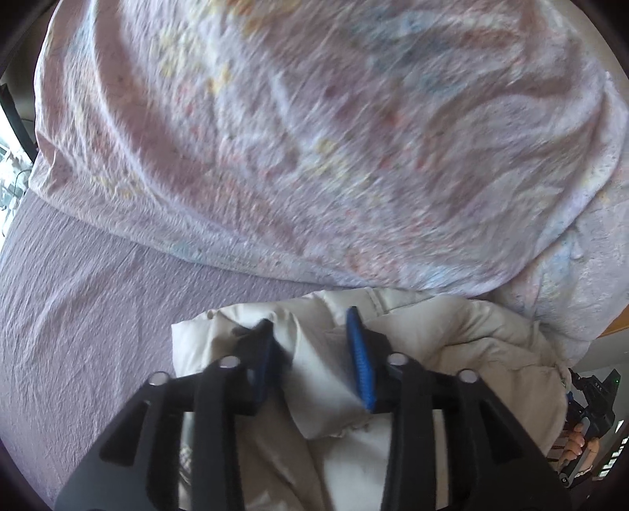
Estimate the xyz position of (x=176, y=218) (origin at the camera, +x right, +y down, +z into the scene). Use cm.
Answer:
(-10.3, -2.8, 15.9)

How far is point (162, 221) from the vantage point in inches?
6.37

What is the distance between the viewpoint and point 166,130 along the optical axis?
10.8 cm

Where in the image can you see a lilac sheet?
(79, 299)

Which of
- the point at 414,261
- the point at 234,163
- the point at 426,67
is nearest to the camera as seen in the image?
the point at 426,67

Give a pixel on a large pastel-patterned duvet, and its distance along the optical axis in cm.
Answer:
[299, 130], 9.8 cm

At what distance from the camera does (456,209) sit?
0.390 feet

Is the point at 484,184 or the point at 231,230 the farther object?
the point at 231,230

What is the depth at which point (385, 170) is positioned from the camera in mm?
106

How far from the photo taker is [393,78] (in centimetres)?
7.8

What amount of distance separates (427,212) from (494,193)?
0.05 meters

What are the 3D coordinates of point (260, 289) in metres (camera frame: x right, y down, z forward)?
(-0.042, 0.027, 0.188)

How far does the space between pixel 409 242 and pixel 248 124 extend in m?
0.11

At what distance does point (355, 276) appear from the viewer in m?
0.18

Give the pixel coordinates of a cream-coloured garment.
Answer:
(452, 338)

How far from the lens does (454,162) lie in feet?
0.34

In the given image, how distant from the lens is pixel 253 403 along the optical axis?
0.06m

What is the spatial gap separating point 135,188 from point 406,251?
0.20 m

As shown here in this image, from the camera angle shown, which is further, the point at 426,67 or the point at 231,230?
the point at 231,230

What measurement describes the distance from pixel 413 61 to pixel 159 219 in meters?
0.20
